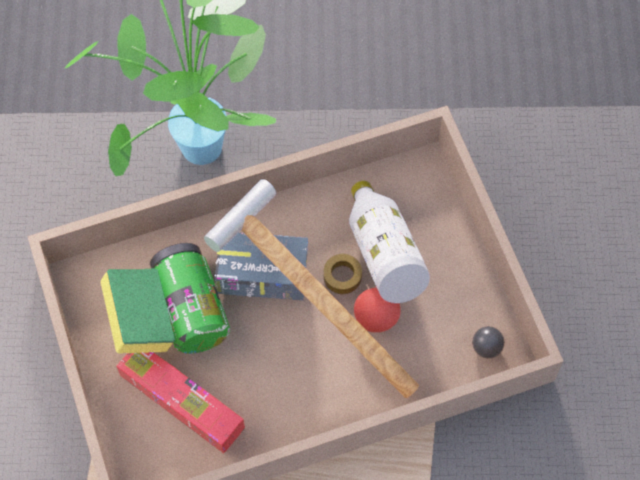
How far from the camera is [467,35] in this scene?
2.906m

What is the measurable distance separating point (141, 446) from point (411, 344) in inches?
14.96

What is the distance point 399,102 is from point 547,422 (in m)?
1.164

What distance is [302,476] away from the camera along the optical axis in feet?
5.819

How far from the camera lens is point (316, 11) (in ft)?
9.630

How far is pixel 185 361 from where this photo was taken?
183.9cm

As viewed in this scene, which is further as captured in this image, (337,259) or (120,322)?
(337,259)

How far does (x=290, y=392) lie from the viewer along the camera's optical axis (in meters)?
1.819

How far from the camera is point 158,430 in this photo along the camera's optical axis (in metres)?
1.798

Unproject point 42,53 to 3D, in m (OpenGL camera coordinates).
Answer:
(-0.581, 0.391, -2.895)

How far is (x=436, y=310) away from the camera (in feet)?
6.127

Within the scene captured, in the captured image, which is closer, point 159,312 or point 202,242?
point 159,312

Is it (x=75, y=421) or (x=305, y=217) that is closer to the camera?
(x=75, y=421)

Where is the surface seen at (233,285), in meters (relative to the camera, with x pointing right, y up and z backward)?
(-0.113, -0.060, -1.814)

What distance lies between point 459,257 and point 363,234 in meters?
0.155

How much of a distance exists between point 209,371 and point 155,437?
11.3 cm

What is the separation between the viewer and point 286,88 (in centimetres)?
285.4
